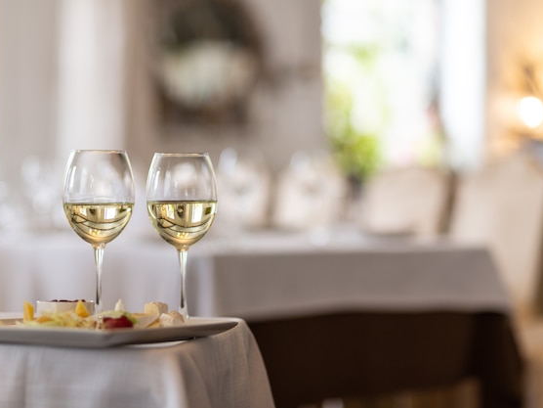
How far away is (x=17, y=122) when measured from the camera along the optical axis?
11891 mm

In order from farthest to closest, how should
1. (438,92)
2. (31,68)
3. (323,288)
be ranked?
1. (438,92)
2. (31,68)
3. (323,288)

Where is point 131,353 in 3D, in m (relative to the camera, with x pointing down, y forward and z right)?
(0.14, 1.65, -0.14)

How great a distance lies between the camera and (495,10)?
13.8 meters

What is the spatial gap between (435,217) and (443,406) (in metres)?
1.66

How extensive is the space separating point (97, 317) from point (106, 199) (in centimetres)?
18

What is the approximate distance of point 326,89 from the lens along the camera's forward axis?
544 inches

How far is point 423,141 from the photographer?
47.8 ft

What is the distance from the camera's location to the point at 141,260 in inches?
169

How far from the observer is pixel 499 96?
13590mm

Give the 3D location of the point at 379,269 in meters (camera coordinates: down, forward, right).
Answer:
(0.18, 4.68, 0.30)

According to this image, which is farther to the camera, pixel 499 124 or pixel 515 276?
pixel 499 124

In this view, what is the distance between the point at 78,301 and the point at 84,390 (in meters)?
0.26

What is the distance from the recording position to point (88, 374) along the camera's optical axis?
1.65m

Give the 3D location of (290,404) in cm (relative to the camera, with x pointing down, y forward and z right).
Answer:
(53, 452, 5)

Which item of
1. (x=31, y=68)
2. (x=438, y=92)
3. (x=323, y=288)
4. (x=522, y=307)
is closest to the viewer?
(x=323, y=288)

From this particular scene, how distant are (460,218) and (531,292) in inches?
29.7

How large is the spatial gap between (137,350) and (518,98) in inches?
477

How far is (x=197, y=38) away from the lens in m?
12.9

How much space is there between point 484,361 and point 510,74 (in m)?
8.73

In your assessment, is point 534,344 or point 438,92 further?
point 438,92

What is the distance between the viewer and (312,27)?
13.6 m

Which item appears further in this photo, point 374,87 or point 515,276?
point 374,87
